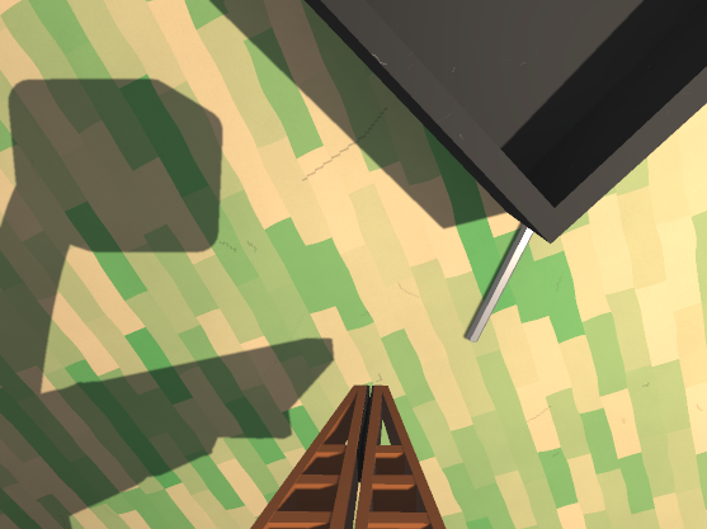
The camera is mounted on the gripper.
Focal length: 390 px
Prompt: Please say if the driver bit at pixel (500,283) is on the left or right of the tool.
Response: right

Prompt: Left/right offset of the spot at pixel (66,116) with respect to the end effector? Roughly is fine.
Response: 11 centimetres to the left

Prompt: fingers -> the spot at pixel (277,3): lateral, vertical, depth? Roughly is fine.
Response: 3 centimetres to the left, 11 centimetres up, 5 centimetres forward

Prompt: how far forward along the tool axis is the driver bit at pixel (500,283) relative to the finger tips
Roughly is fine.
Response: 4 centimetres

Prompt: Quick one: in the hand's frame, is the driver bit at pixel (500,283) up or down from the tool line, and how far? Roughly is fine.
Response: 2 centimetres up

